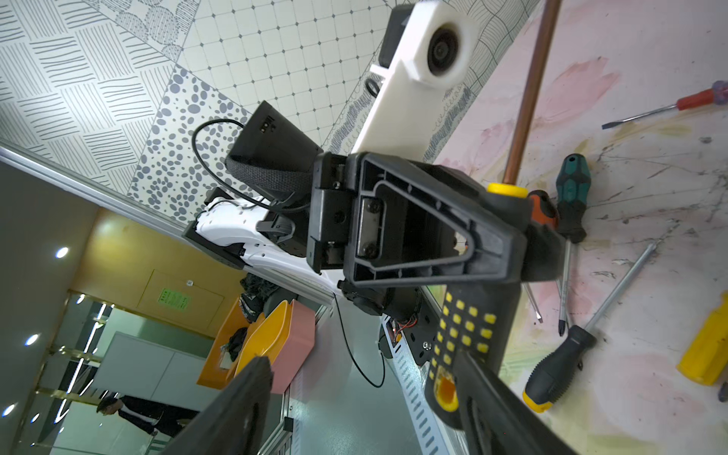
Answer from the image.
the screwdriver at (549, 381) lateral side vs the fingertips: right
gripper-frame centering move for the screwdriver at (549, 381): 18.0 cm right and 14.9 cm down
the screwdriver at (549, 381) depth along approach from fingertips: 9.3 cm
